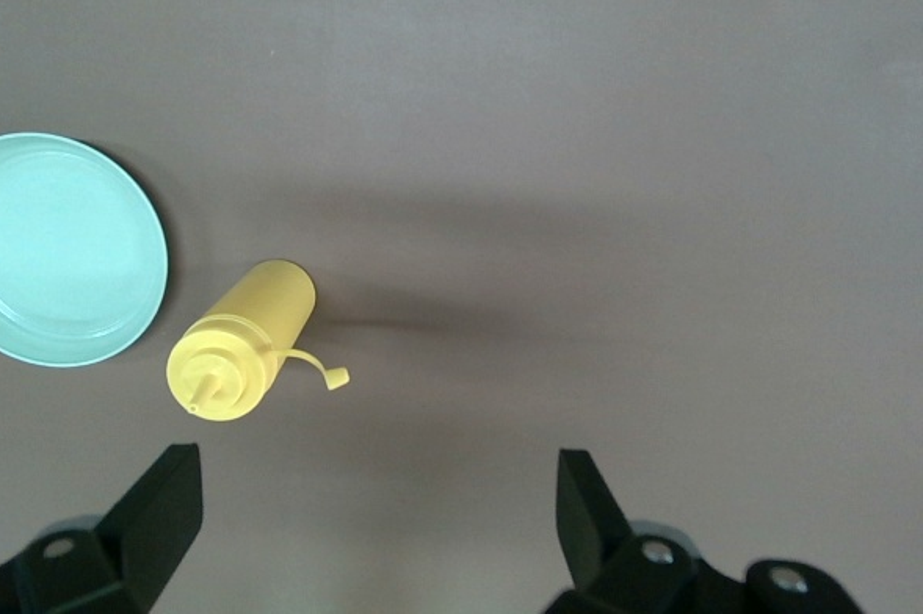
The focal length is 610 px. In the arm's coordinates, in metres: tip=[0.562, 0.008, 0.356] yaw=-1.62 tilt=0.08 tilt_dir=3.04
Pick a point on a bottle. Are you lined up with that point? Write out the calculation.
Bottle: at (243, 340)
Spot straight below the gripper: (410, 227)
Gap right in the image ≈ -0.098 m
Gap up in the image ≈ -0.040 m
Image right, in the arm's axes = (cos(yaw), sin(yaw)) = (cos(-1.62), sin(-1.62)) = (-0.049, -0.999)
Image up, in the arm's axes = (-sin(yaw), cos(yaw)) = (0.999, -0.049)
Move = gap right × image right + gap up × image up = -0.098 × (-0.049, -0.999) + (-0.040) × (0.999, -0.049) = (-0.035, 0.100) m
New position = tip + move = (0.562, 0.008) + (-0.035, 0.100) = (0.527, 0.108) m
Length of the move = √((-0.035)² + 0.100²) = 0.106 m
Lined up (within 0.02 m)? 0.106 ≥ 0.02, so no
